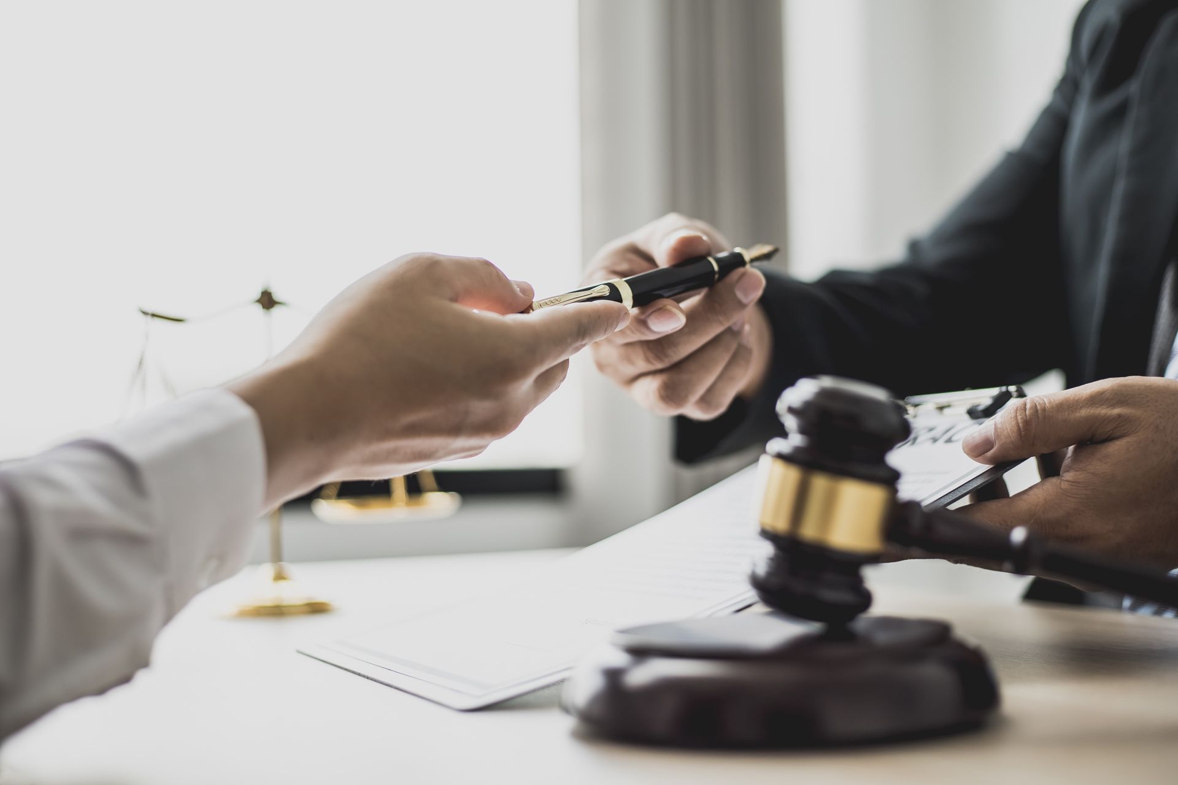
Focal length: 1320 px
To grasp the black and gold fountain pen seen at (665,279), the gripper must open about 1.5 cm.
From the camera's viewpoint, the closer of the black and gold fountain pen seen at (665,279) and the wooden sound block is the wooden sound block.
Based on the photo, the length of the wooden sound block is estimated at 13.1 cm.
